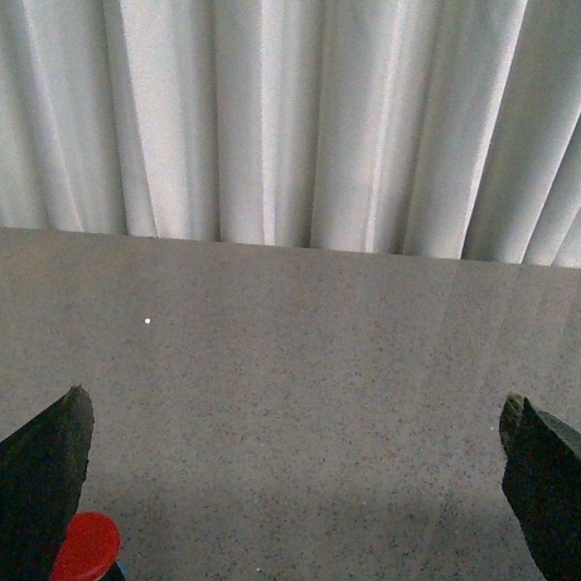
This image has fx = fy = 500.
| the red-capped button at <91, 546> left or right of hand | left |
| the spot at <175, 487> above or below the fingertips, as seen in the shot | below |
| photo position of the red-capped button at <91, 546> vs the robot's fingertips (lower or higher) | lower |
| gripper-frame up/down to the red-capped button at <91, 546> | 6 inches down |
